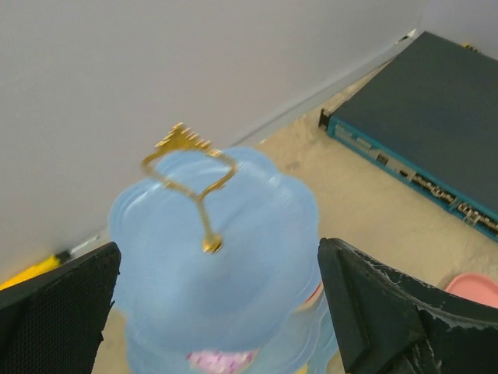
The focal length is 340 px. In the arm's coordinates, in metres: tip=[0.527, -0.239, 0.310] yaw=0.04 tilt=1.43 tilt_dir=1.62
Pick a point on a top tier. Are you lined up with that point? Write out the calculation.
Top tier: at (203, 300)
Where the gripper would land if lowered vertically: (237, 300)
Error right in the picture ≈ -0.023 m
Error up in the picture ≈ 0.001 m
Picture right, in the arm's axes = (cos(yaw), sin(yaw)) = (cos(0.04), sin(0.04)) = (0.999, 0.040)
Picture up, in the arm's axes = (-sin(yaw), cos(yaw)) = (-0.040, 0.999)
Move = error right · picture right + error up · picture up = -0.023 · (0.999, 0.040) + 0.001 · (-0.040, 0.999) = (-0.023, 0.000) m
Target = tip + move = (0.527, -0.239) + (-0.023, 0.000) = (0.504, -0.239) m
Distance to move = √((-0.023)² + 0.000²) = 0.023 m
Lined up (within 0.02 m)? 0.023 ≥ 0.02, so no
